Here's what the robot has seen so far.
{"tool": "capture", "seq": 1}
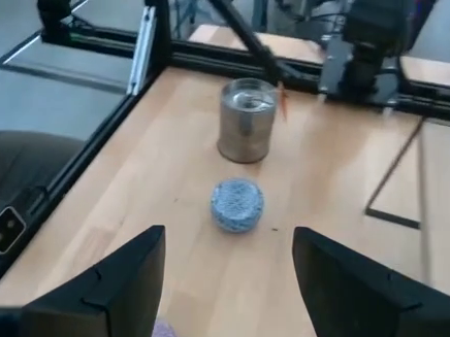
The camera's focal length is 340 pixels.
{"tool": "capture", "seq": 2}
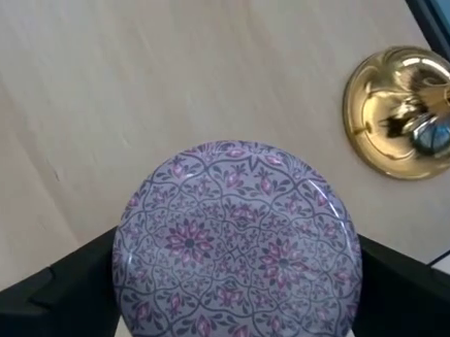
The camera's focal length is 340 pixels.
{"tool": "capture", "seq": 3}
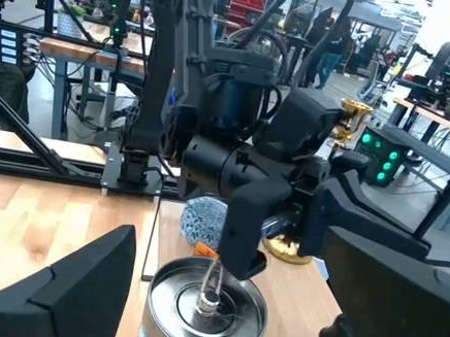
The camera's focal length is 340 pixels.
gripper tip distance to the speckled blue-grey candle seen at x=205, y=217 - 26.4 cm.
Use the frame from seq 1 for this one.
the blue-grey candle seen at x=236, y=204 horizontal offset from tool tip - Right 2.9 cm.
